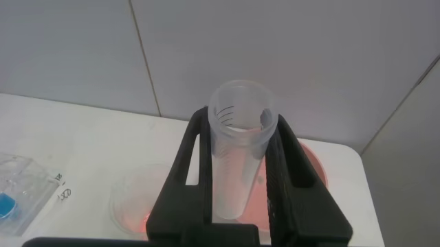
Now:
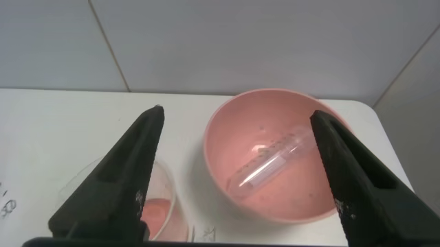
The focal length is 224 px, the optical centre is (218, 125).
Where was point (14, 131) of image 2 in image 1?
[74, 137]
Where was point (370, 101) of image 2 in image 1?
[358, 148]
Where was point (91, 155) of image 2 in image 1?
[126, 163]
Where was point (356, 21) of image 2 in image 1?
[339, 85]
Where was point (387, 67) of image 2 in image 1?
[369, 121]
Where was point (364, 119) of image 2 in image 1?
[350, 161]
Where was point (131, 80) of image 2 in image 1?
[163, 108]
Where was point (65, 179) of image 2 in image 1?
[106, 179]
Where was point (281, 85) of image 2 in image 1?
hidden
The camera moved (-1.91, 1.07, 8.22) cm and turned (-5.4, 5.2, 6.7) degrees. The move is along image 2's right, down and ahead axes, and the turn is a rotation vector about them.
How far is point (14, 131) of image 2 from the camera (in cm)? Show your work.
Same point in image 1: (74, 137)
Lens distortion: small
Without the rotation = (74, 137) rotated by (5.4, -5.2, -6.7) degrees = (46, 135)
Parallax in x = 46 − 14 = 32 px
Pixels from centre = 46 − 218 = -172 px
Depth = (focal length × move right − pixels from centre × move ahead) ÷ parallax = (224 × (-1.91) − (-172) × 8.22) ÷ 32 = (-427.84 − (-1413.84)) ÷ 32 = 986 ÷ 32 = 30.8 cm
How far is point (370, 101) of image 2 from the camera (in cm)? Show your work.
Same point in image 1: (358, 148)
Lens distortion: small
Without the rotation = (358, 148) rotated by (5.4, -5.2, -6.7) degrees = (331, 112)
Parallax in x = 331 − 370 = -39 px
Pixels from centre = 331 − 218 = 113 px
Depth = (focal length × move right − pixels from centre × move ahead) ÷ parallax = (224 × (-1.91) − 113 × 8.22) ÷ (-39) = (-427.84 − 928.86) ÷ (-39) = -1356.7 ÷ (-39) = 34.8 cm
